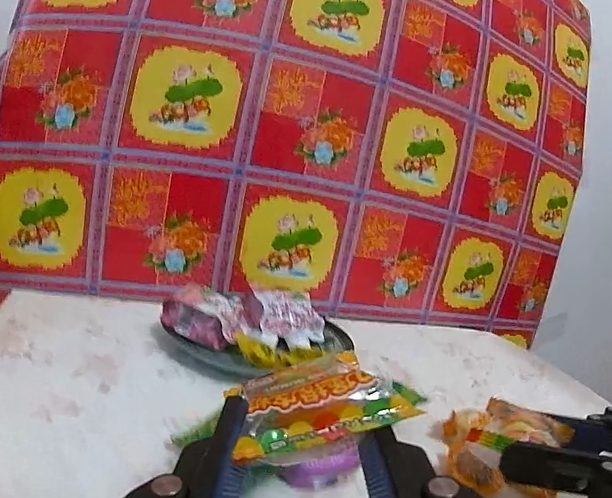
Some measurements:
In this photo, of the point at 313,464 and the point at 388,112, the one closer to the camera is the point at 313,464.
Looking at the point at 23,437 and the point at 422,166, what sits nearer the lens is the point at 23,437.
A string stretched from the point at 313,464 to the point at 422,166 would measure 16.4 in.
The point at 444,388 and the point at 388,112 sit about 13.0 in from each other.
In this image, the depth of the point at 444,388 is roughly 13.5 in.
Seen from the camera, the point at 340,63 lies at a depth of 17.4 in.
The point at 291,160 lies at roughly 17.8 in from the camera.
A straight line from the point at 23,437 to the point at 291,160 would be 15.0 in long.
